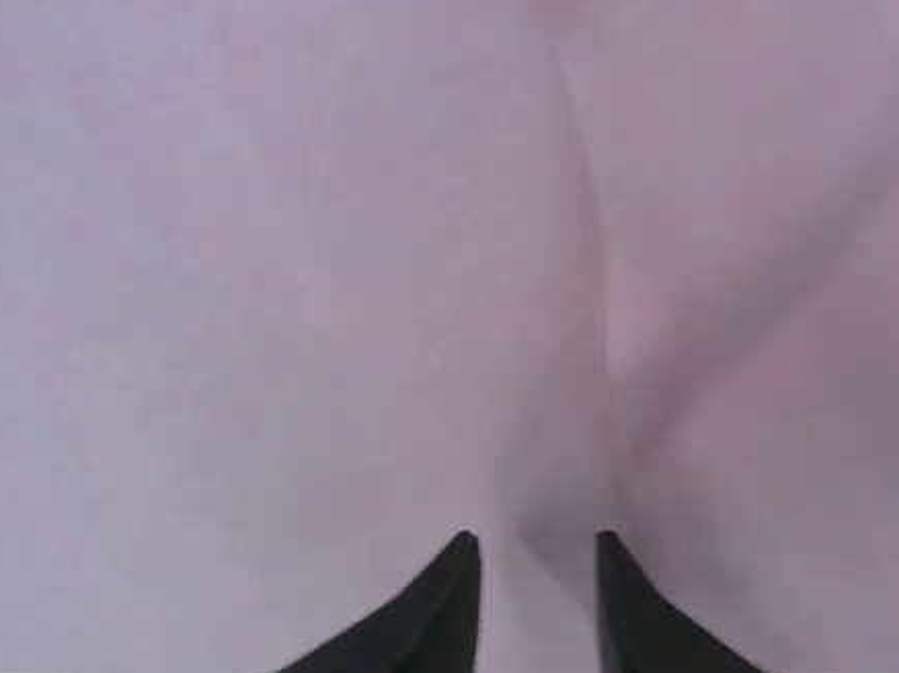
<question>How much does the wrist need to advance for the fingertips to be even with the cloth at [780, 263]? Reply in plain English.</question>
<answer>Measured along the approach axis, the fingertips are short of the cloth at [780, 263] by 29 millimetres.</answer>
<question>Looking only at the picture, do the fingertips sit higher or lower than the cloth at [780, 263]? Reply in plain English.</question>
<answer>The fingertips are lower in the picture.</answer>
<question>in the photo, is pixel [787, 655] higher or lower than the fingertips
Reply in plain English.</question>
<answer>In the photo, pixel [787, 655] appears lower than the fingertips.</answer>
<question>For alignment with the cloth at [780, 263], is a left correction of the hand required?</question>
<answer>No.</answer>
